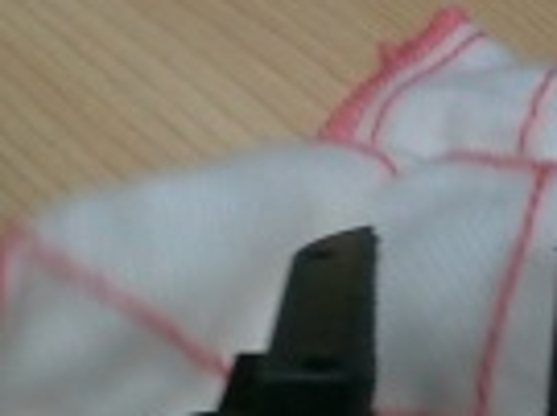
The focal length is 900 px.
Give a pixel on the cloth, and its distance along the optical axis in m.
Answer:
(187, 286), 0.169 m

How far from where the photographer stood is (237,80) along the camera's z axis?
0.22m

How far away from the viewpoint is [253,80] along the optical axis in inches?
8.51

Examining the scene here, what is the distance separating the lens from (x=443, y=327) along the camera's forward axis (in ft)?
0.52

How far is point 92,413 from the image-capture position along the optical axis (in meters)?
0.17

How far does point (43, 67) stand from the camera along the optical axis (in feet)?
0.73

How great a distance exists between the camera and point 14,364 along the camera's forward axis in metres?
0.17

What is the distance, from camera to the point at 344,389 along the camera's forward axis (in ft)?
0.24

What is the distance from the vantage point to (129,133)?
208 millimetres

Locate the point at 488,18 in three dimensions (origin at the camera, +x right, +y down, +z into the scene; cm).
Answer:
(5.3, -4.8, 22.5)
